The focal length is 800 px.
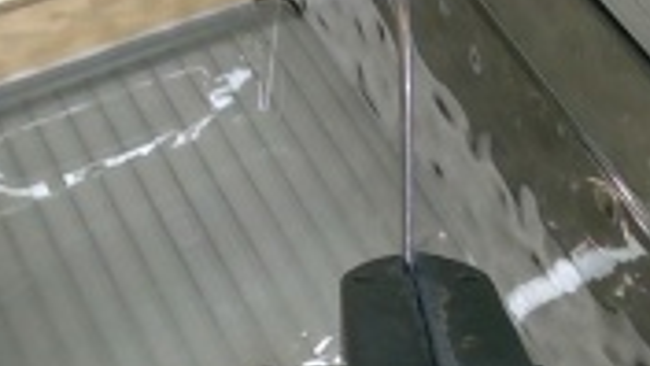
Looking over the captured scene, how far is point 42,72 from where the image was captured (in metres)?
0.267

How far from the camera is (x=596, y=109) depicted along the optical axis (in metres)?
0.203

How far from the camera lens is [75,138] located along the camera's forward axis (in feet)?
0.838

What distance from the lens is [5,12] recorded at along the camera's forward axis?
244 mm

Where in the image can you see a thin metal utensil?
(404,46)

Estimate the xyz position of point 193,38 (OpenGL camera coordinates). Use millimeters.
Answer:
(-45, 48, -281)

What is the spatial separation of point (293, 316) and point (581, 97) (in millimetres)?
99

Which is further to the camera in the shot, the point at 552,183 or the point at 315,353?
the point at 315,353

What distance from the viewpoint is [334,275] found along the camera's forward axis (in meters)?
0.240

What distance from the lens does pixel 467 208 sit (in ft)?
0.790

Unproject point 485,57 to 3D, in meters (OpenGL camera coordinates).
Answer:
(0.041, 0.031, -0.207)

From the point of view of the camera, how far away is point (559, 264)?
0.208 m

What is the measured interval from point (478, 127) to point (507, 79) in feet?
0.073

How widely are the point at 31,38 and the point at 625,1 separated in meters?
0.218

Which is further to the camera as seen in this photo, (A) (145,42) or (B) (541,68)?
(A) (145,42)

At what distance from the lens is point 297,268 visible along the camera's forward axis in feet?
0.785

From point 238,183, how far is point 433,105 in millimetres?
65

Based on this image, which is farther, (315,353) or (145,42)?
(145,42)
